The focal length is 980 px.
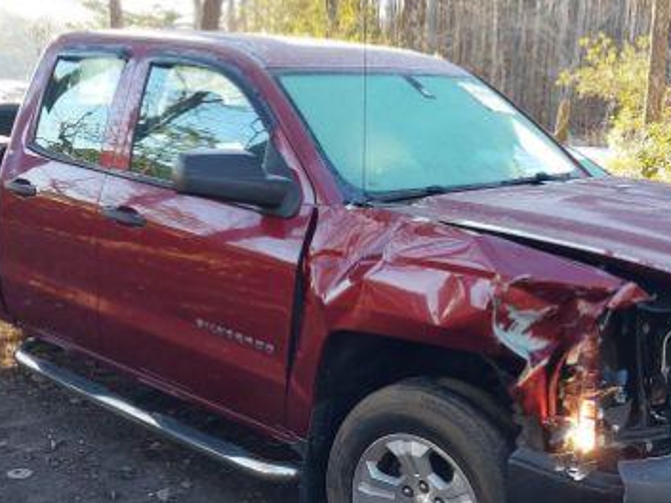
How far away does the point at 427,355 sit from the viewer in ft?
11.4

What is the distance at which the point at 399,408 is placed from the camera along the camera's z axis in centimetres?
337

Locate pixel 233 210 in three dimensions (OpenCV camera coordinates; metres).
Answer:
(-0.40, -0.16, 3.89)

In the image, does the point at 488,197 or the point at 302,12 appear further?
the point at 302,12

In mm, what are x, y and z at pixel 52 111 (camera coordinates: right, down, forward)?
(-1411, -696, 4993)

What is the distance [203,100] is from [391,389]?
1598 mm

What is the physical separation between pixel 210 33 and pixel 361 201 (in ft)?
4.69

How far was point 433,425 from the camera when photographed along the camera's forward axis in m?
3.25

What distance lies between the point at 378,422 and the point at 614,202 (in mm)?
1240

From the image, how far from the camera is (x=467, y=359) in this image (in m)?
3.37

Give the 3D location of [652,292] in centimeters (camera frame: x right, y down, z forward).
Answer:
(96, 12, 293)

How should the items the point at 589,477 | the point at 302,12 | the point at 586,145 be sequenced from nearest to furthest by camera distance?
the point at 589,477, the point at 302,12, the point at 586,145

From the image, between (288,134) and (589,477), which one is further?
(288,134)

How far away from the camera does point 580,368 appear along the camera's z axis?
290 cm

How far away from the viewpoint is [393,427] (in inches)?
134

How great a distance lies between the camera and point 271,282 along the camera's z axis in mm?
3723

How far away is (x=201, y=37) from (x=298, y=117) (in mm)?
843

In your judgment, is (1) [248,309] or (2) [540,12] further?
(2) [540,12]

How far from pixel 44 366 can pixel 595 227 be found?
9.57 feet

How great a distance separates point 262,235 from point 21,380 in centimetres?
269

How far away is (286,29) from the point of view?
581 inches

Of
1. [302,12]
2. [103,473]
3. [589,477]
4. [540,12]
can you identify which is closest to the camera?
[589,477]

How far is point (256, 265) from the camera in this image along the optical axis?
12.4 ft
